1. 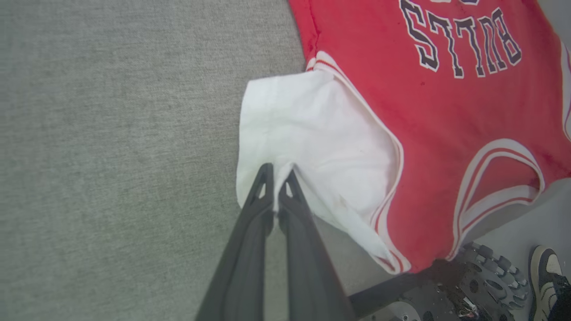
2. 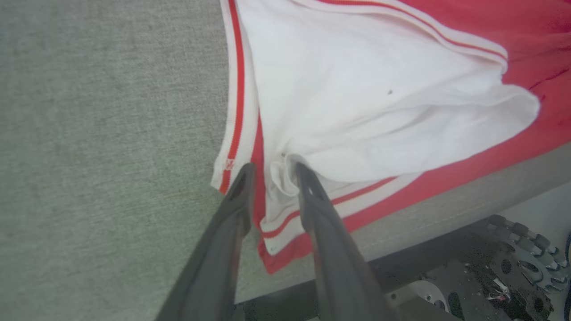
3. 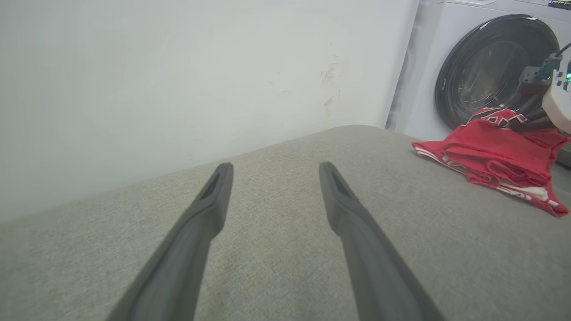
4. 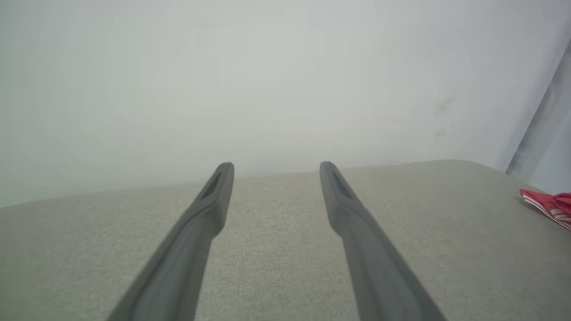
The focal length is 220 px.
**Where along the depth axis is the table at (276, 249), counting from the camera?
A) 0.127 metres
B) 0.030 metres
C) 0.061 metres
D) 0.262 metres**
D) 0.262 metres

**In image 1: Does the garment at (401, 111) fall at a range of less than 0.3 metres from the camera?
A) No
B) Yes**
B) Yes

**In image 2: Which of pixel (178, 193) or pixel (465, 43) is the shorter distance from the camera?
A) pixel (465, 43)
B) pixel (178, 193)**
B) pixel (178, 193)

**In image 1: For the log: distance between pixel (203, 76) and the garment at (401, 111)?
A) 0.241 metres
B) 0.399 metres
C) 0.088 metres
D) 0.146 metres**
D) 0.146 metres

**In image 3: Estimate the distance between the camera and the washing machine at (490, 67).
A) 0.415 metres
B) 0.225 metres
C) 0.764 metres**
C) 0.764 metres

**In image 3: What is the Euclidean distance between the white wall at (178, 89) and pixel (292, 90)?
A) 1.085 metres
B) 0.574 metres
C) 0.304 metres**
C) 0.304 metres

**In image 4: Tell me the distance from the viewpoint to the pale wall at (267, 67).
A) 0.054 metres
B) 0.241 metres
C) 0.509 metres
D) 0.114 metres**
C) 0.509 metres

